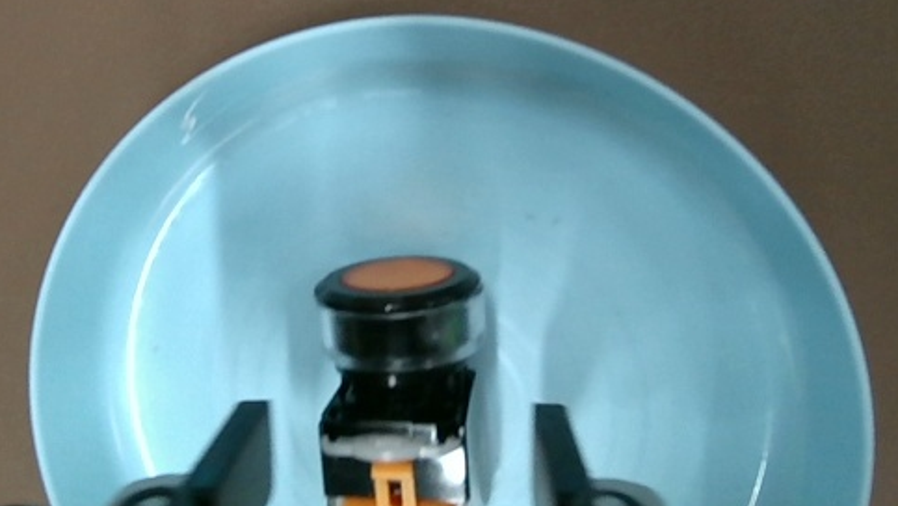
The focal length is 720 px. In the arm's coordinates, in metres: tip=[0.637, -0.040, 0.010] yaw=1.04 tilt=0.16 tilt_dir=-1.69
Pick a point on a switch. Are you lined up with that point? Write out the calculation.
Switch: at (398, 428)
Where the gripper would land: (399, 463)
Gap right in the image ≈ 0.006 m
Gap up in the image ≈ 0.022 m
Image right, in the arm's axes = (cos(yaw), sin(yaw)) = (cos(1.04), sin(1.04)) = (0.506, 0.862)
Image up, in the arm's axes = (-sin(yaw), cos(yaw)) = (-0.862, 0.506)
Move = gap right × image right + gap up × image up = 0.006 × (0.506, 0.862) + 0.022 × (-0.862, 0.506) = (-0.016, 0.016) m
Target = tip + move = (0.637, -0.040) + (-0.016, 0.016) = (0.621, -0.024) m
Distance to move = √((-0.016)² + 0.016²) = 0.023 m
Lined up (within 0.02 m)? 0.023 ≥ 0.02, so no
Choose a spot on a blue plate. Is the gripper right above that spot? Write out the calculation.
Blue plate: at (681, 276)
Where the gripper would land: (399, 463)
Gap right in the image ≈ 0.062 m
Gap up in the image ≈ 0.043 m
Image right, in the arm's axes = (cos(yaw), sin(yaw)) = (cos(1.04), sin(1.04)) = (0.506, 0.862)
Image up, in the arm's axes = (-sin(yaw), cos(yaw)) = (-0.862, 0.506)
Move = gap right × image right + gap up × image up = 0.062 × (0.506, 0.862) + 0.043 × (-0.862, 0.506) = (-0.006, 0.075) m
Target = tip + move = (0.637, -0.040) + (-0.006, 0.075) = (0.631, 0.035) m
Distance to move = √((-0.006)² + 0.075²) = 0.075 m
Lined up (within 0.02 m)? 0.075 ≥ 0.02, so no
